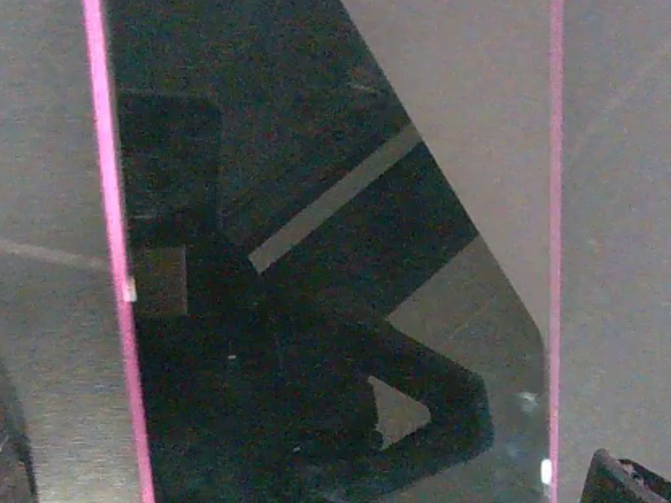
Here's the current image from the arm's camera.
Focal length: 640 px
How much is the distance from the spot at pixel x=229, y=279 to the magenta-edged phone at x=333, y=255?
Roughly 1.8 cm.
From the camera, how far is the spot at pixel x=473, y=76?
Depth: 11.2 cm.
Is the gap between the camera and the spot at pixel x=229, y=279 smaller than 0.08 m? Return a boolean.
false
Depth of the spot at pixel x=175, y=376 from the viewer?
Depth: 10.1 cm.
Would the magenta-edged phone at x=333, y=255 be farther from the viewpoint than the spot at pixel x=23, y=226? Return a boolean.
true
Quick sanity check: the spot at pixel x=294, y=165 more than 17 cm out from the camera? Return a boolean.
false
